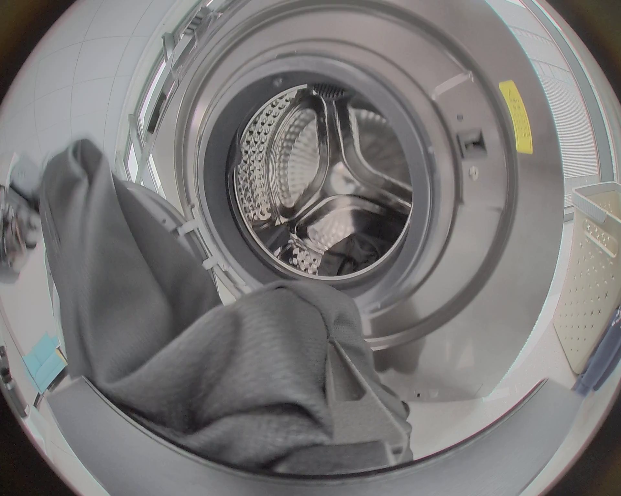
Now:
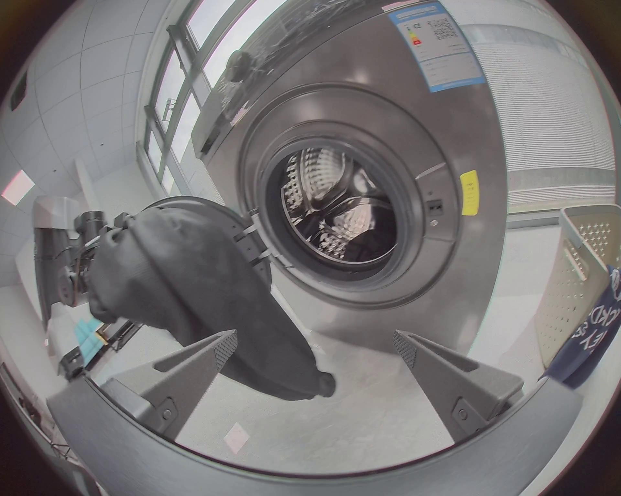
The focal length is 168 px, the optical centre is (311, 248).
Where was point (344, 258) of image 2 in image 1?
[321, 273]
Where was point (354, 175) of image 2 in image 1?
[331, 170]
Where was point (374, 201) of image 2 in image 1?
[356, 202]
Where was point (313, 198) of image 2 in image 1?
[283, 203]
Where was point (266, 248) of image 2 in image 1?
[209, 256]
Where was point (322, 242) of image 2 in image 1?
[292, 258]
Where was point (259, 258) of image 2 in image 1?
[197, 270]
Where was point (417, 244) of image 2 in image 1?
[448, 220]
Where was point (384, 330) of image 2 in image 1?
[383, 374]
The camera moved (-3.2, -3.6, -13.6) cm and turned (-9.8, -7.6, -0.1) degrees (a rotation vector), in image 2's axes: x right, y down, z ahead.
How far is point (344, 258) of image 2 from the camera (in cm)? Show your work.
Same point in image 1: (321, 273)
Lens distortion: small
Without the rotation = (321, 273) rotated by (9.8, 7.6, 0.1) degrees = (343, 244)
Disparity in y = 244 − 258 = -14 px
Pixels from centre = 244 − 248 = -4 px
Depth = (focal length × move down − pixels from centre × move ahead) ÷ disparity = (168 × (-3.6) − (-4) × (-13.6)) ÷ (-14) = (-604.8 − 54.4) ÷ (-14) = -659.2 ÷ (-14) = 47.1 cm
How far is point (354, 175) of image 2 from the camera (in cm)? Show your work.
Same point in image 1: (331, 170)
Lens distortion: small
Without the rotation = (331, 170) rotated by (9.8, 7.6, 0.1) degrees = (358, 129)
Disparity in y = 129 − 175 = -46 px
Pixels from centre = 129 − 248 = -119 px
Depth = (focal length × move down − pixels from centre × move ahead) ÷ disparity = (168 × (-3.6) − (-119) × (-13.6)) ÷ (-46) = (-604.8 − 1618.4) ÷ (-46) = -2223.2 ÷ (-46) = 48.3 cm
